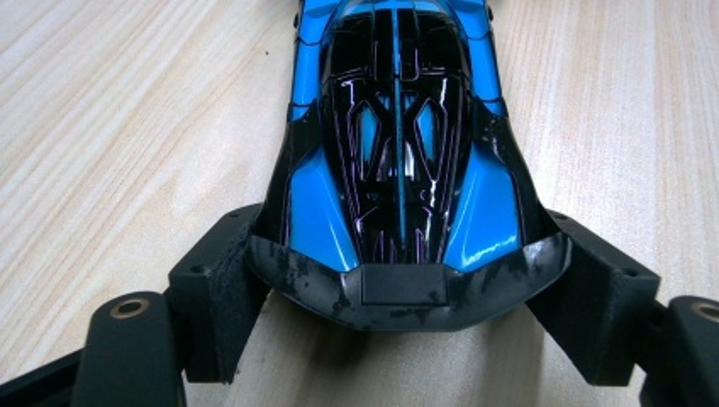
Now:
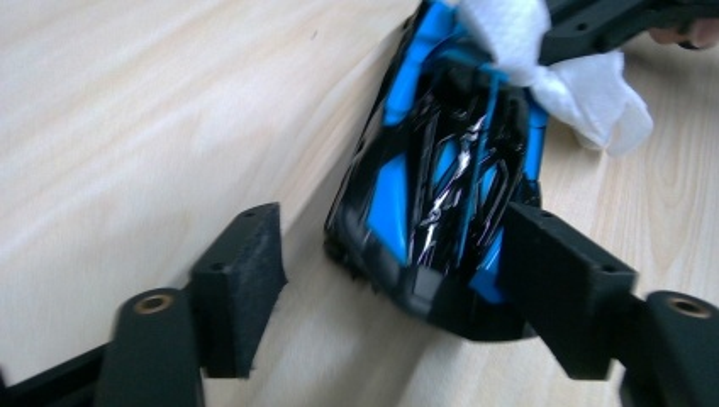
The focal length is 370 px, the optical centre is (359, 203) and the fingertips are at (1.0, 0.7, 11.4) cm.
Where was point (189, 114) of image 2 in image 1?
[163, 183]
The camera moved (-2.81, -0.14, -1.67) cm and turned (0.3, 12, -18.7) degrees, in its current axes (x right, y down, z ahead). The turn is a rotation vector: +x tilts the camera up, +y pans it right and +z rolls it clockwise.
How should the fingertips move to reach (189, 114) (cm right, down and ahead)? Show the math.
Match in image 1: (163, 183)
Lens distortion: small
Corrected for the turn = (163, 183) rotated by (-0.3, -12, 18.7) degrees = (71, 98)
Shift in x = 71 - 189 = -118 px
Pixels from centre = 71 - 359 = -288 px
Depth = (focal length × move right - pixels from centre × move ahead) / shift = (370 × (-2.81) - (-288) × (-1.67)) / (-118) = (-1039.7 - 480.96) / (-118) = -1520.66 / (-118) = 12.9 cm
Right of the camera = (x - centre x) × depth / focal length = (189 - 359) × 12.9 / 370 = -5.9 cm
Down from the camera = (y - centre y) × depth / focal length = (114 - 203) × 12.9 / 370 = -3.1 cm
From the fingertips = (right, down, depth) - fingertips = (-5.9, -3.1, 12.9) - (1.0, 0.7, 11.4) = (-6.9, -3.8, 1.5) cm
If I closed now, would that point be between the fingertips? no
